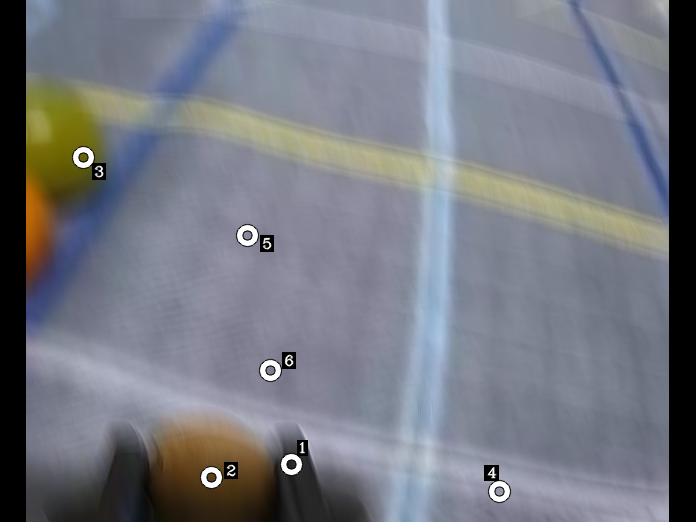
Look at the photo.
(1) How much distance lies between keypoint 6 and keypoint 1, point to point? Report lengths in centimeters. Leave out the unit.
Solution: 4.4
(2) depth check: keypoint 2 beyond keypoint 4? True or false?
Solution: false
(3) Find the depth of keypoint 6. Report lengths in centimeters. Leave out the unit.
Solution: 14.7
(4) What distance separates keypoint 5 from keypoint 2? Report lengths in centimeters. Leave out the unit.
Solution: 8.8
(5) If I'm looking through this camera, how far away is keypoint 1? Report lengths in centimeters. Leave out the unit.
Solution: 10.5
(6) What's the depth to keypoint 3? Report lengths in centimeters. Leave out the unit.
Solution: 16.2
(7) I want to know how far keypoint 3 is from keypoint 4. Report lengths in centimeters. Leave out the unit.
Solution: 14.4
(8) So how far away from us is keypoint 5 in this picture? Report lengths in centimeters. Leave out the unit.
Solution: 17.7
